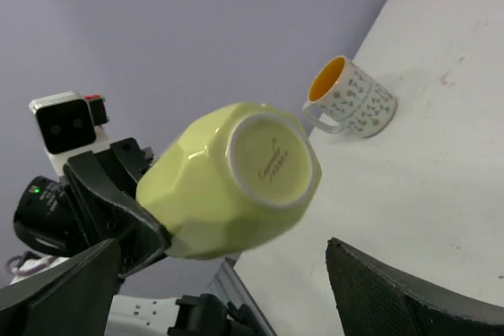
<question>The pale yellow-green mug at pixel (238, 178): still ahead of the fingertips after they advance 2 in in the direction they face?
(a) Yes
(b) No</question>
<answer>b</answer>
